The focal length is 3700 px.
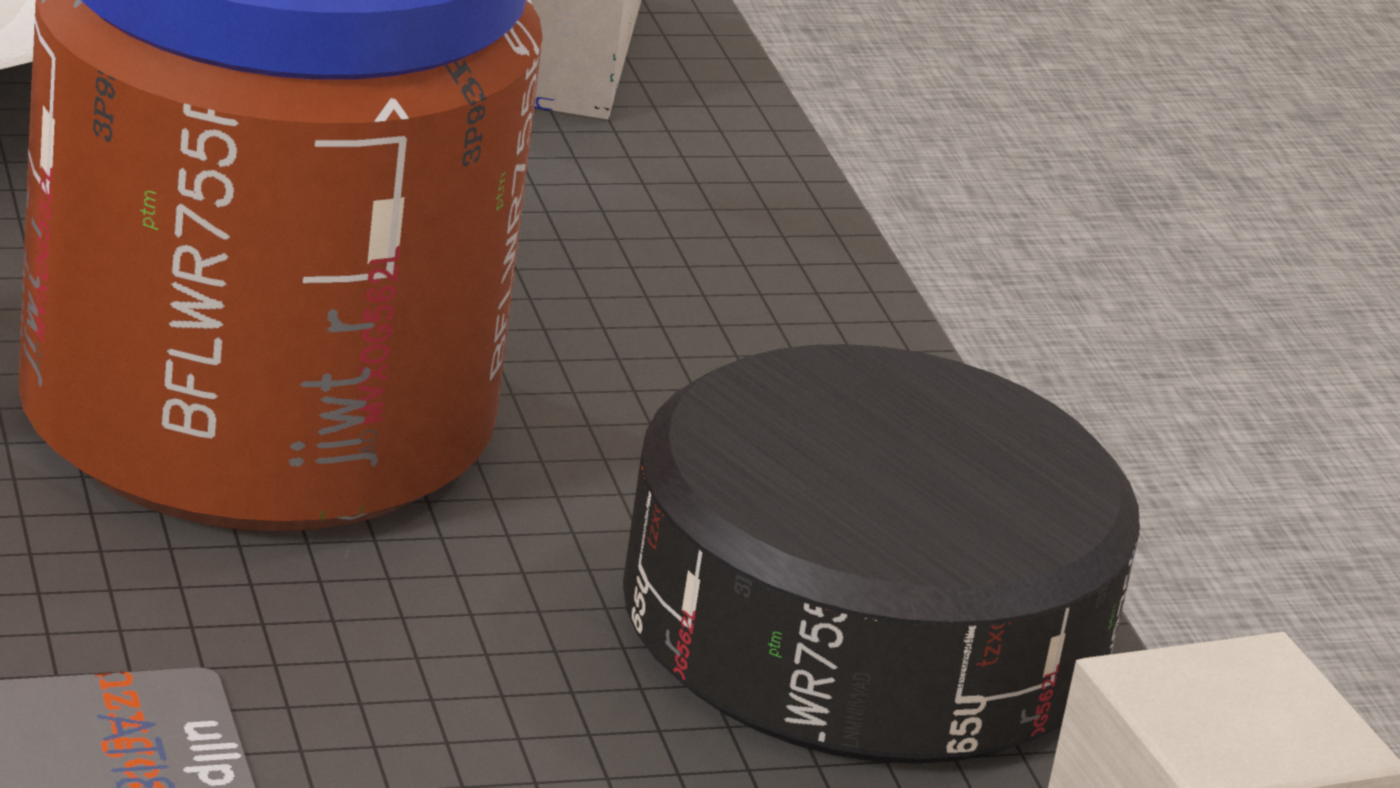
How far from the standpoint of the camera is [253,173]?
60.2 centimetres

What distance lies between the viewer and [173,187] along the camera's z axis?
605 millimetres

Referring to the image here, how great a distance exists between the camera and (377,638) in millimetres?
620

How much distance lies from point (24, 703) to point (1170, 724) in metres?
0.181

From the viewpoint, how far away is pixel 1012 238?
262.7 centimetres

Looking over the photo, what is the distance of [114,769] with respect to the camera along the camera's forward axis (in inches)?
22.76

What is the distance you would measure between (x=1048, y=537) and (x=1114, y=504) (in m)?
0.018

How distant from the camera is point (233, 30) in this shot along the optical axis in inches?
23.35

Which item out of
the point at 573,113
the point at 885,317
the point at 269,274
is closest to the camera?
the point at 269,274

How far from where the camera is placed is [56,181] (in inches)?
24.53

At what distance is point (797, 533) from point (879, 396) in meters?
0.050

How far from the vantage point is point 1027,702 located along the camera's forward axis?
60.6cm

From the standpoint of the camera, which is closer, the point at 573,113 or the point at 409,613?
the point at 409,613

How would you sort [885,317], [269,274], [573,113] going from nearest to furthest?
[269,274] < [885,317] < [573,113]

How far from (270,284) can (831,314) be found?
6.28 inches

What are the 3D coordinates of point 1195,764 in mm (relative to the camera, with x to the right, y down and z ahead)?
(74, 55, 553)

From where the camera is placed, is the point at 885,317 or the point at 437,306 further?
the point at 885,317

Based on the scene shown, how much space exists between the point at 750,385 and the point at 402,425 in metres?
0.060

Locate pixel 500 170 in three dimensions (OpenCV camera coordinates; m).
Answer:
(-0.034, -0.038, 0.628)

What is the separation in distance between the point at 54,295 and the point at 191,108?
5.4 centimetres

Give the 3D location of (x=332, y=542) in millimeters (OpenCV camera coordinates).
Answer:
(-64, 26, 643)

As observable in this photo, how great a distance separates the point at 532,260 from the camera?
0.741 meters
